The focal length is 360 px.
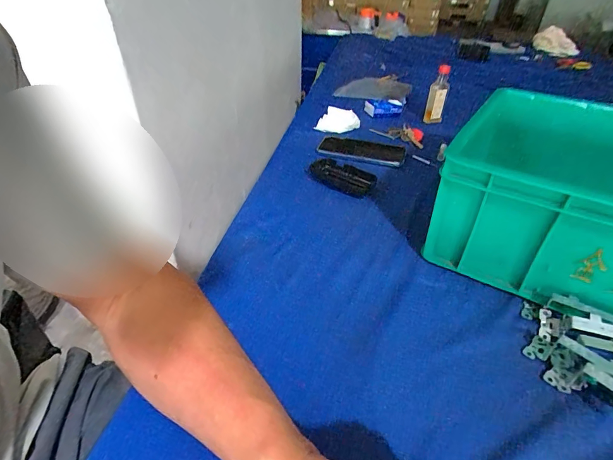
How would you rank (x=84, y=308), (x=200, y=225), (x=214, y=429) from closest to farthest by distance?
(x=214, y=429)
(x=84, y=308)
(x=200, y=225)

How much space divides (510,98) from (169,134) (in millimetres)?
1000

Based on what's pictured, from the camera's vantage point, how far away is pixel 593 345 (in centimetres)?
33.4

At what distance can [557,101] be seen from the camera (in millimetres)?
530

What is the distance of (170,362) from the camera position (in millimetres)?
282

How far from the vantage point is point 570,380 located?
327mm

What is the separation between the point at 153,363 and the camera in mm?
287

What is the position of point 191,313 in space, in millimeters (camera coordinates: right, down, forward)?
(-96, 69, 303)

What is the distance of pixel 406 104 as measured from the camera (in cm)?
84.2

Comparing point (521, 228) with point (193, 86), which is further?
point (193, 86)

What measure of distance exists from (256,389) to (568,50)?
67.02 inches

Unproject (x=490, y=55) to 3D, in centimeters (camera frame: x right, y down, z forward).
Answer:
(62.0, -58.6, 122.2)

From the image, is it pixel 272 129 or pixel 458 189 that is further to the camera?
pixel 272 129

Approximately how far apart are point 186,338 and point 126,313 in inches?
2.36

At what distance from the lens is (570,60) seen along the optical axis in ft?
4.366

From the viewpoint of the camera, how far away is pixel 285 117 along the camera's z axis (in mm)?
1370

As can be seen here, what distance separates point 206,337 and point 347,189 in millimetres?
373

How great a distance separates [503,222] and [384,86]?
603 mm

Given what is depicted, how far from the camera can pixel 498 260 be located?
0.408m

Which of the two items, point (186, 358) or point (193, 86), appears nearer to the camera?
point (186, 358)

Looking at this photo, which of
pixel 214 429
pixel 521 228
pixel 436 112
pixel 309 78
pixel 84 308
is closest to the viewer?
pixel 214 429

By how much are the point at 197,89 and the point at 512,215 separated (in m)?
1.072

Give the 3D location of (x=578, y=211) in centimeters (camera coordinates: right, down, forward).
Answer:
(25.1, -1.7, 33.5)
